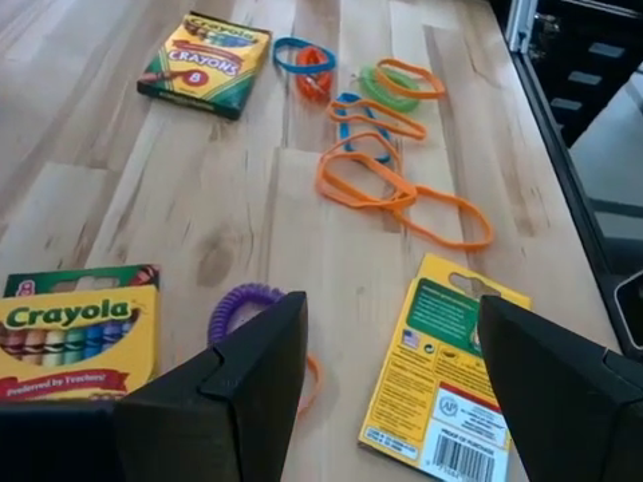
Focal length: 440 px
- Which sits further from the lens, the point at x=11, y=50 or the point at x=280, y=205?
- The point at x=11, y=50
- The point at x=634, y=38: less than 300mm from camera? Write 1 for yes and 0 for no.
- 0
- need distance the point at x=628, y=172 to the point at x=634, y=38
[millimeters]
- About 1560mm
